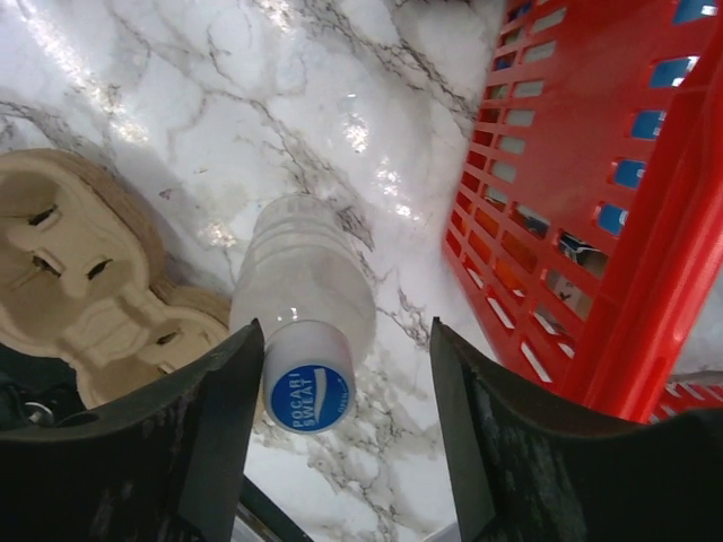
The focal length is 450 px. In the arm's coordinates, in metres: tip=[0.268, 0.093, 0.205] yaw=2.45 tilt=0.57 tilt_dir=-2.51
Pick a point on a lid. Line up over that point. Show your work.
Lid: at (307, 366)
Going straight down, the gripper lands at: (346, 331)
Error right in the picture ≈ -0.014 m
Error up in the picture ≈ -0.001 m
Picture right, in the arm's axes = (cos(yaw), sin(yaw)) = (cos(2.45), sin(2.45)) = (-0.770, 0.638)
Picture up, in the arm's axes = (-sin(yaw), cos(yaw)) = (-0.638, -0.770)
Move = error right × picture right + error up × picture up = -0.014 × (-0.770, 0.638) + (-0.001) × (-0.638, -0.770) = (0.011, -0.008) m
New position = tip + move = (0.268, 0.093) + (0.011, -0.008) = (0.279, 0.085) m
Length of the move = √(0.011² + (-0.008)²) = 0.014 m
Lined up to begin with (within 0.02 m)? 0.014 < 0.02, so yes
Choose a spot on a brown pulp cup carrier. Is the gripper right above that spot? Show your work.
Brown pulp cup carrier: at (88, 299)
Going straight down, the gripper lands at: (346, 331)
Error right in the picture ≈ -0.142 m
Error up in the picture ≈ -0.033 m, ignoring height (the point only appears above the landing spot because of the viewpoint)
Picture right, in the arm's axes = (cos(yaw), sin(yaw)) = (cos(2.45), sin(2.45)) = (-0.770, 0.638)
Picture up, in the arm's axes = (-sin(yaw), cos(yaw)) = (-0.638, -0.770)
Move = error right × picture right + error up × picture up = -0.142 × (-0.770, 0.638) + (-0.033) × (-0.638, -0.770) = (0.130, -0.065) m
New position = tip + move = (0.268, 0.093) + (0.130, -0.065) = (0.398, 0.028) m
Length of the move = √(0.130² + (-0.065)²) = 0.145 m
Lined up (within 0.02 m)? 0.145 ≥ 0.02, so no
